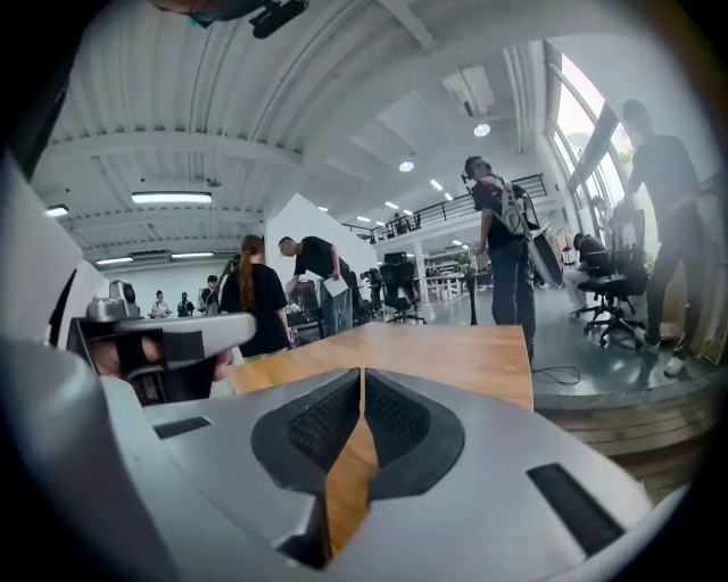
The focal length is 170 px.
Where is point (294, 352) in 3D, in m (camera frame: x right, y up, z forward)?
(-0.373, -0.346, 0.847)

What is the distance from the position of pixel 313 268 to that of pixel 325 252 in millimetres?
247

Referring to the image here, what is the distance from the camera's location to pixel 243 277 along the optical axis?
1.066 metres

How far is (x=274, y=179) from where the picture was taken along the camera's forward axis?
7.413ft

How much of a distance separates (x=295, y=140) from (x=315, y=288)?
2.839m

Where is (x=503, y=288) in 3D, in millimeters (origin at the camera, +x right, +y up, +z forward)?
(1129, -1, 1174)

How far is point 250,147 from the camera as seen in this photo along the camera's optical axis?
1422 mm

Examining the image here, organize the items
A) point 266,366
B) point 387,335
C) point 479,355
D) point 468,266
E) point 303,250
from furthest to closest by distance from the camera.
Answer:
point 303,250 → point 468,266 → point 387,335 → point 266,366 → point 479,355

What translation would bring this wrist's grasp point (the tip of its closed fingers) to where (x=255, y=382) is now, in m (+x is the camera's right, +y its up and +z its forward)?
(-0.411, -0.311, 0.441)

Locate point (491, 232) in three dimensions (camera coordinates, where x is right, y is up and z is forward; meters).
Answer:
(1.042, 0.454, 1.179)

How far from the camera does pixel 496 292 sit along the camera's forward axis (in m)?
1.252

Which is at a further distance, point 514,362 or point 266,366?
point 266,366

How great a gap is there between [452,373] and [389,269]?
2081 millimetres

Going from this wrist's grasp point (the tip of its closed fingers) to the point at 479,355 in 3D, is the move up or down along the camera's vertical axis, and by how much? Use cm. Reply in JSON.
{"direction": "down", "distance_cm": 19.3}

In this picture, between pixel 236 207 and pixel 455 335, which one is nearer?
pixel 455 335

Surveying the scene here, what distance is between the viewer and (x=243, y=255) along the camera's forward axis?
3.655ft

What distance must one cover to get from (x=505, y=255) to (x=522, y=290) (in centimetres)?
32.6

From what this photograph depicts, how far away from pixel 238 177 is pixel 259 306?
228.4 centimetres

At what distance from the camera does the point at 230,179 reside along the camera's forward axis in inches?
75.97

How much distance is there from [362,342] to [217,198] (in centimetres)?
342.2

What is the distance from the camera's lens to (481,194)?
111.0cm

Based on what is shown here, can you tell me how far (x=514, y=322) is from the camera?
1.154 meters

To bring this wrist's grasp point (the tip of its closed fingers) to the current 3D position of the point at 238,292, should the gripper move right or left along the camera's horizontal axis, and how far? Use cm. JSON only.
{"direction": "left", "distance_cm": 89.0}

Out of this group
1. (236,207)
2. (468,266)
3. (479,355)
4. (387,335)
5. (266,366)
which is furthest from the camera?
(236,207)

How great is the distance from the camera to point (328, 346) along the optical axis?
36.33 inches

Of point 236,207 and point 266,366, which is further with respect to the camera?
point 236,207

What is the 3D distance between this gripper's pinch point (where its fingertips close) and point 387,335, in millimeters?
895
